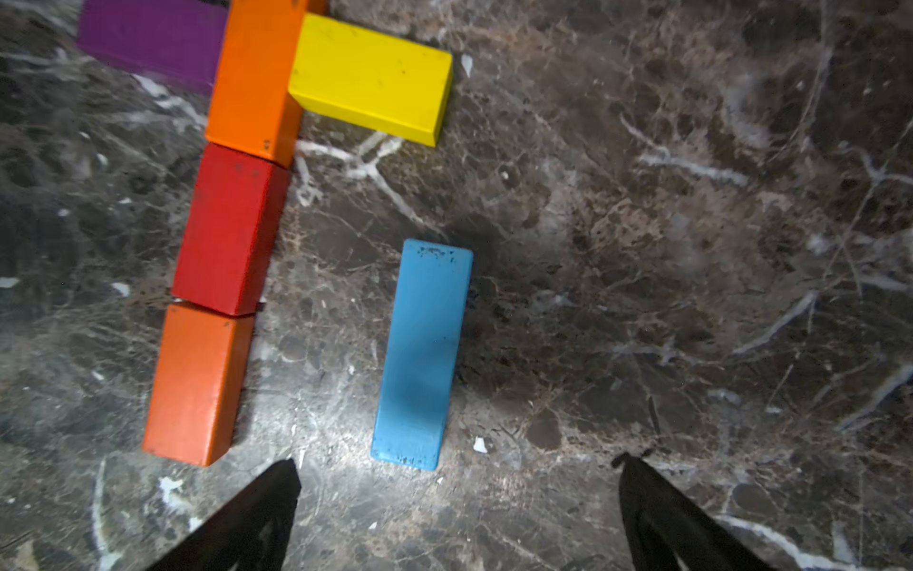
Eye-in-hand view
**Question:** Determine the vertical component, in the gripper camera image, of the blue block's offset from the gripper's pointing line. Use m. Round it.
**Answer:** up by 0.01 m

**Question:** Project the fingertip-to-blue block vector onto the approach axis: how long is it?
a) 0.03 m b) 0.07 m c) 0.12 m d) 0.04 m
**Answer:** d

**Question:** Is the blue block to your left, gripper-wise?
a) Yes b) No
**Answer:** a

